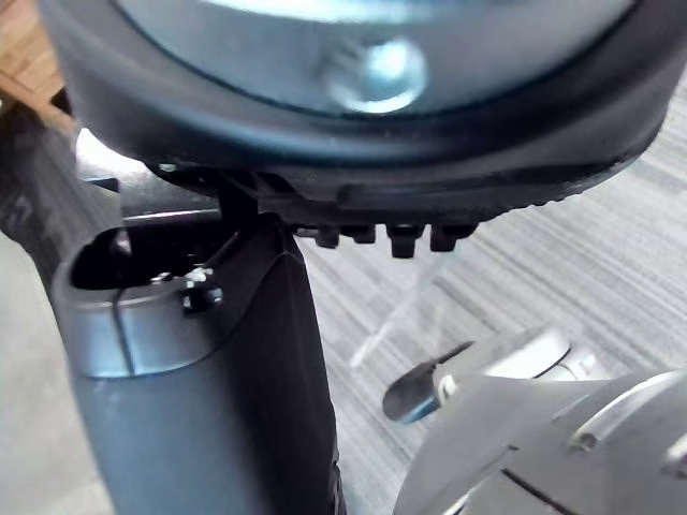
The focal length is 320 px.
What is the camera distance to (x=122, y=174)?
6.1cm

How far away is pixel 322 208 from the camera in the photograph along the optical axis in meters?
0.077

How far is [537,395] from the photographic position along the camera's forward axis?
7.16 inches

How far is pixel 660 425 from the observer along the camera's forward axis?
12.2 centimetres

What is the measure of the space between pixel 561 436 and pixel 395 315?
0.424 m

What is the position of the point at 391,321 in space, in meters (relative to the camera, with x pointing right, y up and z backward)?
(0.073, -0.104, -0.568)

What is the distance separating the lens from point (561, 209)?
0.530 m

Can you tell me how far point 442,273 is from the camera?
559mm

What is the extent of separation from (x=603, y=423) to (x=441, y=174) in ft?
0.478

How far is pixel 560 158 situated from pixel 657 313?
594 mm

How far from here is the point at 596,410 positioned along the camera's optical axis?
0.146 meters

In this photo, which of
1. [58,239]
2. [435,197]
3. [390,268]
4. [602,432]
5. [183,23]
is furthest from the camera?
[58,239]

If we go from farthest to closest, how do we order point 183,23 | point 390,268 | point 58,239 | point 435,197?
point 58,239
point 390,268
point 435,197
point 183,23

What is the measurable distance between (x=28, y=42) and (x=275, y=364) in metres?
1.262

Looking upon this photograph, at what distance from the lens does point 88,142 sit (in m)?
0.063

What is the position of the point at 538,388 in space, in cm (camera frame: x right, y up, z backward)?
(10.9, -7.4, -18.8)

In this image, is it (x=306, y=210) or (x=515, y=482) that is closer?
(x=306, y=210)

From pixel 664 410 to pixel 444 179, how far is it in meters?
0.148

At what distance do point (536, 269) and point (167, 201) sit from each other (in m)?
0.573

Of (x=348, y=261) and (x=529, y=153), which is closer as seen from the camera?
(x=529, y=153)

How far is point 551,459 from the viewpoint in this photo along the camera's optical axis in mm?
137

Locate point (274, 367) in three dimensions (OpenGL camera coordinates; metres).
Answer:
(-0.016, -0.022, -0.068)

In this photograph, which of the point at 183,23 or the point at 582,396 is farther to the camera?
the point at 582,396
